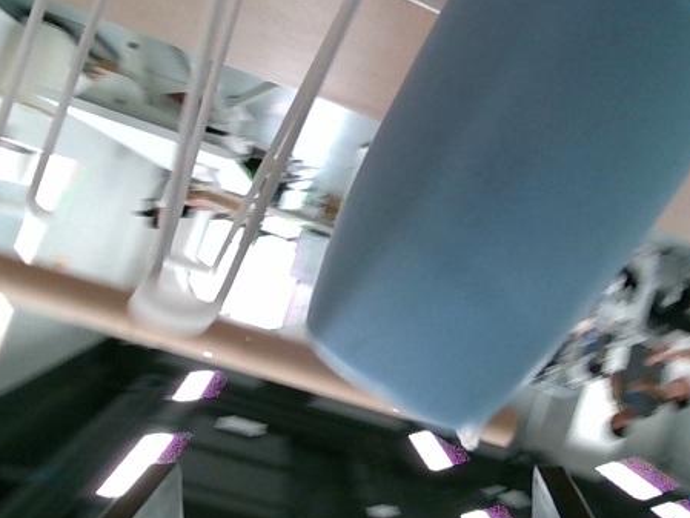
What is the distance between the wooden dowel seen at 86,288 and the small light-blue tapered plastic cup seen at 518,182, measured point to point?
132 millimeters.
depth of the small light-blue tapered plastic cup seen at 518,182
124 millimeters.
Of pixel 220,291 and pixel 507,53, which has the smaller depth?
Pixel 507,53.
